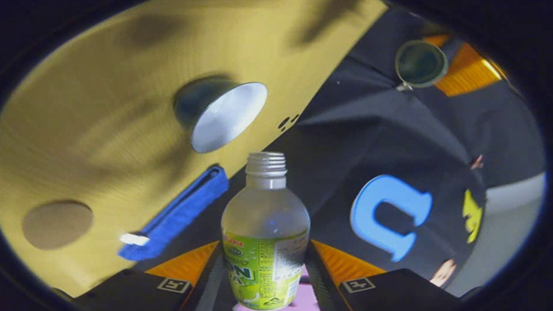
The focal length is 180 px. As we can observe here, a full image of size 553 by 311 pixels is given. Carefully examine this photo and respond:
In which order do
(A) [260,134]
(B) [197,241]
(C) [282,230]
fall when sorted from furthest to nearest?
1. (A) [260,134]
2. (B) [197,241]
3. (C) [282,230]

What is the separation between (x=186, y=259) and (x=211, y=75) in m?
0.214

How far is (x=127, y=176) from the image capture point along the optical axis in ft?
0.525

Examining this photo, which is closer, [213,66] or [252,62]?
[213,66]

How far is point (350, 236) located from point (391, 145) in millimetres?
415

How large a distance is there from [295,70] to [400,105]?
47.3cm

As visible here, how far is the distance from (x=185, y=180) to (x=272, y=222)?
0.901 feet

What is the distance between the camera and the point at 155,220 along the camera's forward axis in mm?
275

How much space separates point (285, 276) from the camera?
3.89 inches

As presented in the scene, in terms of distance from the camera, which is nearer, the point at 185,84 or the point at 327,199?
the point at 185,84

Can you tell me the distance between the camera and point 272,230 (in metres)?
0.099

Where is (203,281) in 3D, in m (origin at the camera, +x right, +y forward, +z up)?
(-0.040, 0.066, -0.077)

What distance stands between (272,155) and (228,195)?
41.6 cm

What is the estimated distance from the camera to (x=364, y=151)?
0.622 metres

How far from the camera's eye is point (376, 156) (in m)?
0.602

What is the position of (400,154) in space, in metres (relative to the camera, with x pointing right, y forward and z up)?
(0.483, 0.556, 0.031)

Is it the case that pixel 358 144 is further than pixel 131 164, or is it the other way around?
pixel 358 144

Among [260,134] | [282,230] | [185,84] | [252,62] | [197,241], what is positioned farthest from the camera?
[260,134]

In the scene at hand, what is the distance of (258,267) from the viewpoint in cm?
9.5

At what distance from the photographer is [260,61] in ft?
0.776

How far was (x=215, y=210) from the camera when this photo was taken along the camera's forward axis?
1.485 feet

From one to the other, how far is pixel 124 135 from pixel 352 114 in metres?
0.696

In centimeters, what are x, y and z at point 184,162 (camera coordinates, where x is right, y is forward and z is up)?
(-15.6, 27.4, -0.9)
